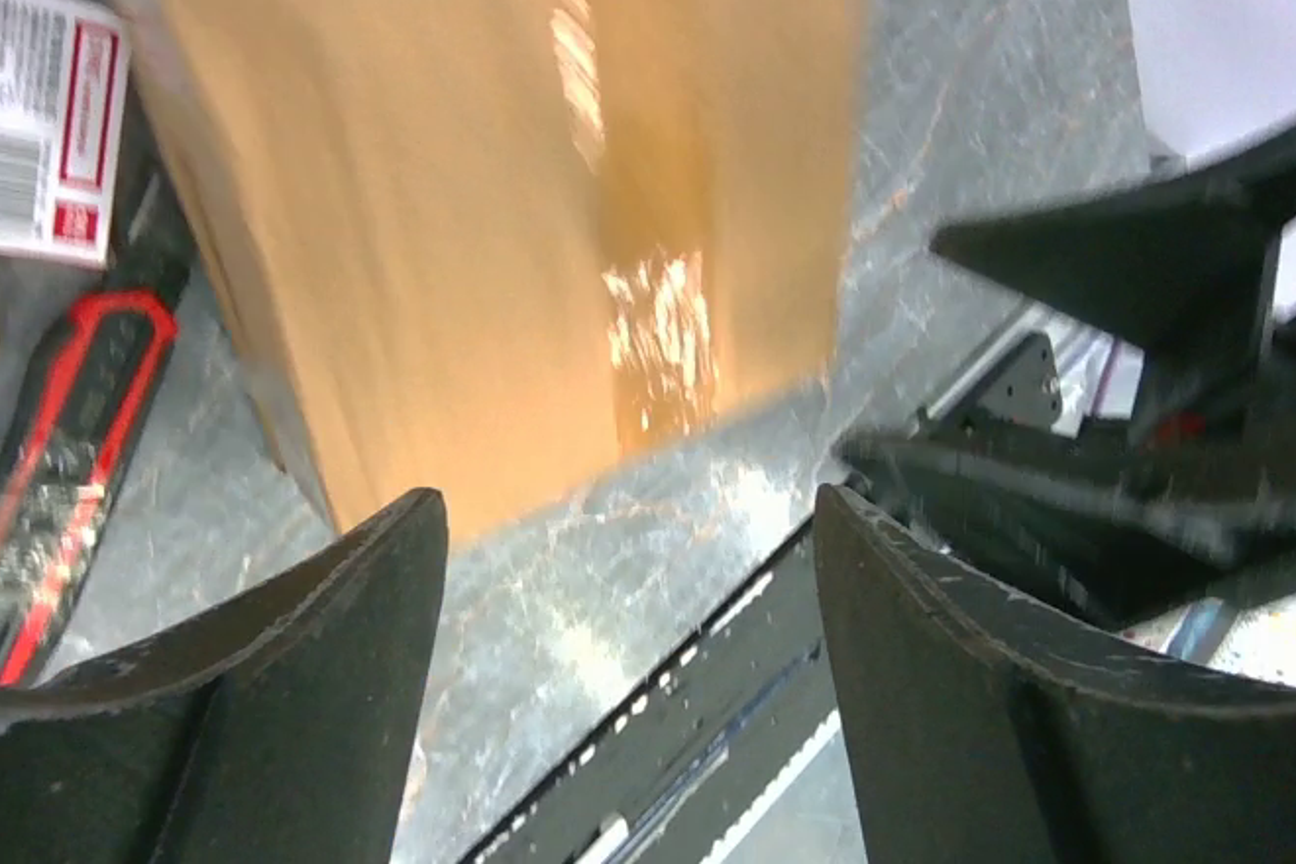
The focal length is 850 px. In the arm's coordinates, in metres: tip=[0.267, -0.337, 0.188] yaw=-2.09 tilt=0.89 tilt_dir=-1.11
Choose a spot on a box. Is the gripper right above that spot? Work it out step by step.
Box: pixel (505, 118)
Where the gripper would land: (435, 415)
Error right in the picture: about 0.017 m
Error up in the picture: about 0.074 m
Picture right, in the arm's axes = (cos(yaw), sin(yaw)) = (cos(-2.09), sin(-2.09)) = (-0.496, -0.868)
Picture up, in the arm's axes = (-sin(yaw), cos(yaw)) = (0.868, -0.496)
Move = error right * picture right + error up * picture up = 0.017 * (-0.496, -0.868) + 0.074 * (0.868, -0.496) = (0.056, -0.051) m
Goal = tip + move = (0.267, -0.337) + (0.056, -0.051) = (0.323, -0.388) m
Length of the move = sqrt(0.056^2 + (-0.051)^2) = 0.076 m
Lined up (within 0.02 m)? 0.076 >= 0.02, so no
